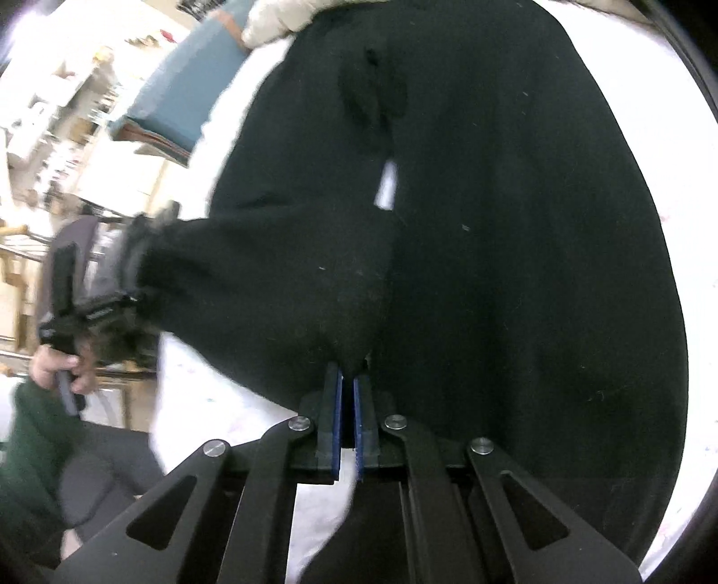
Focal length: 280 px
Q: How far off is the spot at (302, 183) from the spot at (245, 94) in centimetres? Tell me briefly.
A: Close to 35.8 centimeters.
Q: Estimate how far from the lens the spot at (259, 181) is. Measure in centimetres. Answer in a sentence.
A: It's 29.0 centimeters away.
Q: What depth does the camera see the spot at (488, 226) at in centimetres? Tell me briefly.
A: Depth: 17.8 centimeters.
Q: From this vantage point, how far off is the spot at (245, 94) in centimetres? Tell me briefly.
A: Approximately 40.7 centimeters.
